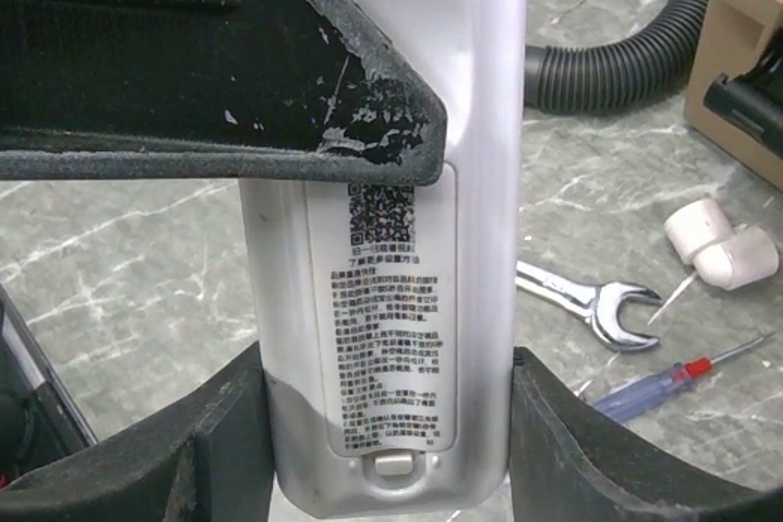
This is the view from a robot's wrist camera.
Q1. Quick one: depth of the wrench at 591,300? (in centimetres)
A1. Its depth is about 44 cm.

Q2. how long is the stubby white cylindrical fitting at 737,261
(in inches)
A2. It's 2 in long.

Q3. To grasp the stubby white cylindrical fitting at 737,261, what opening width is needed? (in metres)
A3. My estimate is 0.03 m.

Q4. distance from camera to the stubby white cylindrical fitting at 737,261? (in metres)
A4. Estimated at 0.40 m.

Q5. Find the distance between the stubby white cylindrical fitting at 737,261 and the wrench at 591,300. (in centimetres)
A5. Approximately 9 cm.

